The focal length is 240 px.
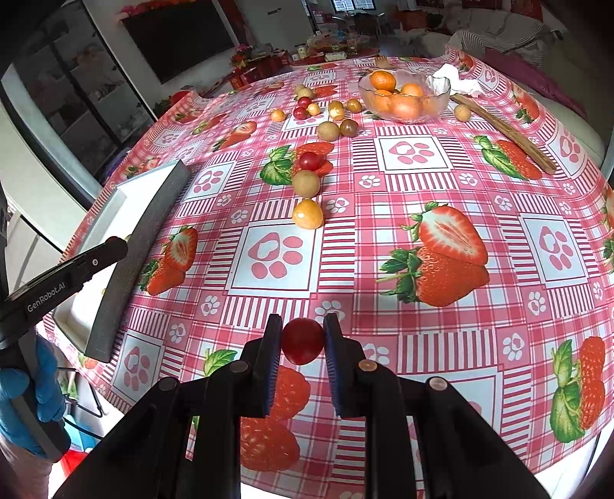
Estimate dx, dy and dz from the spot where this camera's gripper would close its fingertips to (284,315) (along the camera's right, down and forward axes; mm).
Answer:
(-12, 0, 29)

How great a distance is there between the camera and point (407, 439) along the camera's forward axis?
0.138 feet

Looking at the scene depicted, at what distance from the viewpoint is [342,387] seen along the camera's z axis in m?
0.067

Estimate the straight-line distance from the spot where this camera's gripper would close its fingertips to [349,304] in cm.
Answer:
3.7

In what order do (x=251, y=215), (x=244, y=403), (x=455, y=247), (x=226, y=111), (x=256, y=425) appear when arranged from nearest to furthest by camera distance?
(x=244, y=403), (x=256, y=425), (x=455, y=247), (x=251, y=215), (x=226, y=111)

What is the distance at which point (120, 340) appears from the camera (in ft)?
0.629

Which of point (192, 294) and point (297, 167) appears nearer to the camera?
point (192, 294)

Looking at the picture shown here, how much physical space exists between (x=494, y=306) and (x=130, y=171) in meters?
0.631

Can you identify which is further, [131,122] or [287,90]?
[131,122]

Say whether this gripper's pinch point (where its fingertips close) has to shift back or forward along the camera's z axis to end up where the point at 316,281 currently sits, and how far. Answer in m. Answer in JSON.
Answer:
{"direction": "forward", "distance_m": 0.036}

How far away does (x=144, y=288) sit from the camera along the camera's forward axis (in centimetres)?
21.8

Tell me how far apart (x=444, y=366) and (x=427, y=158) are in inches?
7.54

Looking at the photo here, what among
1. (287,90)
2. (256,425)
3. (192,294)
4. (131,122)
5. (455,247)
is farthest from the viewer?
(131,122)

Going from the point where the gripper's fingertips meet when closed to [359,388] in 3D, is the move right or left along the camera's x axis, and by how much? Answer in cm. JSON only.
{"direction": "right", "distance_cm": 1.8}

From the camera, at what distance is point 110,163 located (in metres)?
1.102

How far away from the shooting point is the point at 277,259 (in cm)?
18.4

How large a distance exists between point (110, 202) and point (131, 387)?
1.195ft

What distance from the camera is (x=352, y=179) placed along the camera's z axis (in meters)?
0.207

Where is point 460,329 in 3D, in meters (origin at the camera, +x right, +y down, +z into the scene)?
(0.097, 0.041, 0.116)

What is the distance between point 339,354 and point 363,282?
79mm

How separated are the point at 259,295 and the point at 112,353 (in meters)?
0.195

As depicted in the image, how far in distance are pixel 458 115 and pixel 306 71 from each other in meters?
0.461

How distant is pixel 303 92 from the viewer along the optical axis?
331 mm

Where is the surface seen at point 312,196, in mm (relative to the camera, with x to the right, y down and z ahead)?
(11, -58, 202)

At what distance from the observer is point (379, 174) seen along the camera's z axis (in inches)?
7.91

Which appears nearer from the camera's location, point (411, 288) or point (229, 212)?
point (411, 288)

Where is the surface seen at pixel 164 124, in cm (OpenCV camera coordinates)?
(-36.5, -37.0, 47.8)
